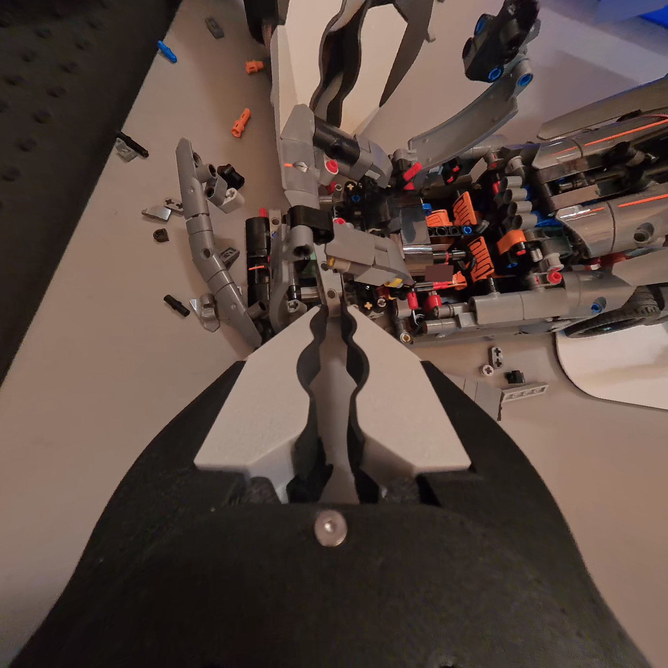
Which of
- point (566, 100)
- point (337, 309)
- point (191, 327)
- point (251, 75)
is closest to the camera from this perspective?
point (337, 309)

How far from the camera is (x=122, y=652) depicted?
0.037 metres

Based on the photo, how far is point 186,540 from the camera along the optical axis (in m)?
0.048

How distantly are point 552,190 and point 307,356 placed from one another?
16.6cm

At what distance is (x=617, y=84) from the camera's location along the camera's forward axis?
0.282 m

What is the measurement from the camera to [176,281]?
175 mm

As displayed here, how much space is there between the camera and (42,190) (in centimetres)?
16.2

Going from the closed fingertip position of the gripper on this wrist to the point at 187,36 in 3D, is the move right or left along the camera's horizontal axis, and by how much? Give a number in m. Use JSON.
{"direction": "left", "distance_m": 0.119}

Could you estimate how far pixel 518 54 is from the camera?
12.8 cm

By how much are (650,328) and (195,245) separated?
0.317 metres

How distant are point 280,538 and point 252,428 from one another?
0.028 metres

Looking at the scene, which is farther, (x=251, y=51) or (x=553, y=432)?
(x=251, y=51)

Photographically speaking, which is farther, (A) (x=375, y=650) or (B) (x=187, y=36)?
(B) (x=187, y=36)

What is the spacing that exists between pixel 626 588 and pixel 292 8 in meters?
0.350

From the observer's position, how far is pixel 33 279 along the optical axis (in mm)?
158

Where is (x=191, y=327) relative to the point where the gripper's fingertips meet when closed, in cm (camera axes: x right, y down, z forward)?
(-8.6, 1.1, 1.7)

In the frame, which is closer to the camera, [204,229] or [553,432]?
[204,229]

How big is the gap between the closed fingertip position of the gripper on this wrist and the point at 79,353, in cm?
14.6

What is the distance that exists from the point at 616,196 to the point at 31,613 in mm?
345

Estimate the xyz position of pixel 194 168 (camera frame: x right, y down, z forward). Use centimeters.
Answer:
(-7.4, -8.8, 14.9)

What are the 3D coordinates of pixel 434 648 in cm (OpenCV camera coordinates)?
(1.3, 4.2, 3.8)

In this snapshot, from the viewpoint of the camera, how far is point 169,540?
0.048 metres

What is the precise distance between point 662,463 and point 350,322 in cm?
23.5

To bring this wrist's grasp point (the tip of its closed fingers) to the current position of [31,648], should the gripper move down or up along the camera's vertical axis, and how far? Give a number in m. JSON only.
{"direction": "down", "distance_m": 0.060}

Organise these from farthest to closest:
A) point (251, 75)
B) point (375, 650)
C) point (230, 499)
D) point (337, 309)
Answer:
point (251, 75), point (337, 309), point (230, 499), point (375, 650)

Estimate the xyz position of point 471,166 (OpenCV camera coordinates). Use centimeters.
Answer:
(8.8, -10.7, 17.9)

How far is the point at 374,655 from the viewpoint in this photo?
0.037 m
